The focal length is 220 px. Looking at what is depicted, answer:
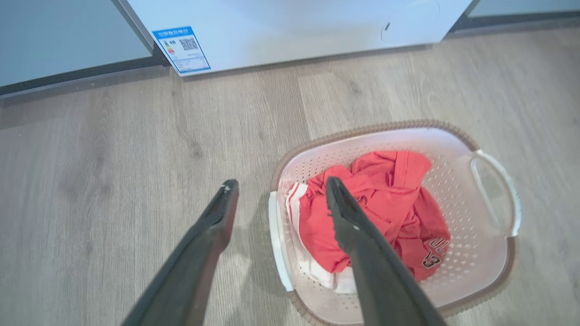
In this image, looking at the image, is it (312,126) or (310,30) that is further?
(312,126)

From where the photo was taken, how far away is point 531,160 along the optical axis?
451 millimetres

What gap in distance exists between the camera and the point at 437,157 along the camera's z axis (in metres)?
0.341

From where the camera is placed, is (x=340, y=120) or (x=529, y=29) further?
(x=529, y=29)

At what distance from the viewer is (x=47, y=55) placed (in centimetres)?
37.1

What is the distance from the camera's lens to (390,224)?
344 mm

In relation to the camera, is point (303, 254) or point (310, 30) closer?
point (303, 254)

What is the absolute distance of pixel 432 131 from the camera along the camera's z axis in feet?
1.032

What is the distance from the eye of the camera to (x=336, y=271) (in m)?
0.340

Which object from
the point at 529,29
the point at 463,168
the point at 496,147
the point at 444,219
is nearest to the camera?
the point at 463,168

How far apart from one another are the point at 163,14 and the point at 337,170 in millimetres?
368

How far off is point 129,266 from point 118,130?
0.285 metres

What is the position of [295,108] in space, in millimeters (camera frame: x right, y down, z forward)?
(14, -105, 484)

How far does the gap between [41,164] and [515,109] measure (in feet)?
3.518

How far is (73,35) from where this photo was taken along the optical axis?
1.132 ft

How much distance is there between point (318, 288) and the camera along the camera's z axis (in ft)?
1.033

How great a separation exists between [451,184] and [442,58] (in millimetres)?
357

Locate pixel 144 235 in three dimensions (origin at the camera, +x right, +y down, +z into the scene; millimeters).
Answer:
(-275, 150, 415)

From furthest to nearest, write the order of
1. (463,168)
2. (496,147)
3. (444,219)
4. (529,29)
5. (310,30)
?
(529,29) > (496,147) > (310,30) > (444,219) > (463,168)

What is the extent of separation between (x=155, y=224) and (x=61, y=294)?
0.213m

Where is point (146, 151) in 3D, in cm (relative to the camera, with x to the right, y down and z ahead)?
(-30.1, -1.0, 46.2)

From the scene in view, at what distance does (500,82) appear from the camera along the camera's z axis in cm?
50.8

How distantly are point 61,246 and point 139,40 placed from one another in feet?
1.388
